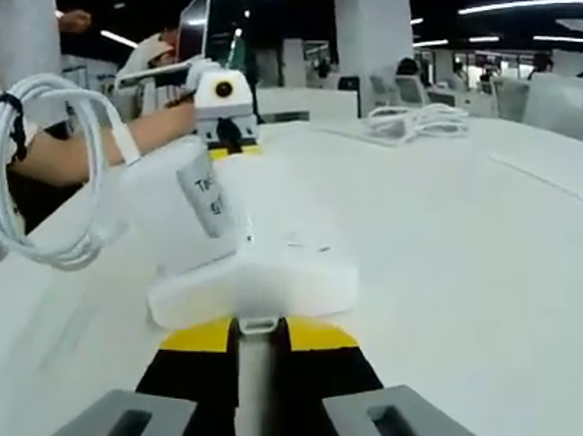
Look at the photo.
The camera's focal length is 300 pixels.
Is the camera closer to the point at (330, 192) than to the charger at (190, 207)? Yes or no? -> no
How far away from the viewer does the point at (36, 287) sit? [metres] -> 0.154 metres
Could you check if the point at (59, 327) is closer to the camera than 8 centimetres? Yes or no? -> no
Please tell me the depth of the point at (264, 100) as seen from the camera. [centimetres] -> 226.1 centimetres
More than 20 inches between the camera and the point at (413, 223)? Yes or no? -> no
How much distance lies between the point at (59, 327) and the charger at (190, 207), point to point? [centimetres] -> 11.2 centimetres
